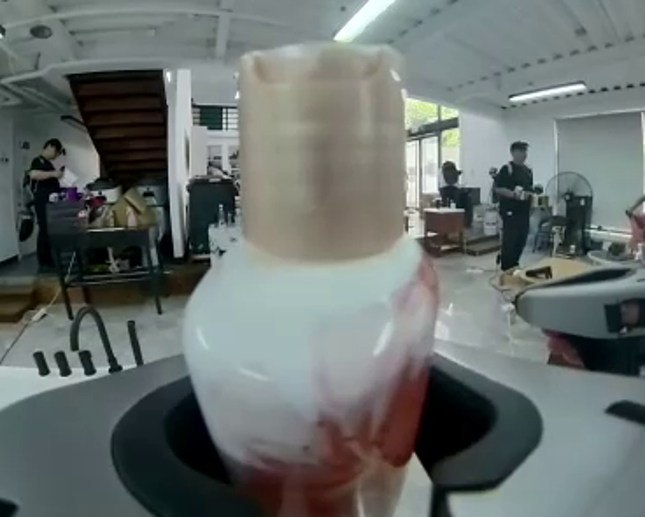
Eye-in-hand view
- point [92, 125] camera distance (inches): 112
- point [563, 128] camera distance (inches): 155
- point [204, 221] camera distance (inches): 122
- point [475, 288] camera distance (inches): 118
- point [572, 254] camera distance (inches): 103
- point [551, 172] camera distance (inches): 170
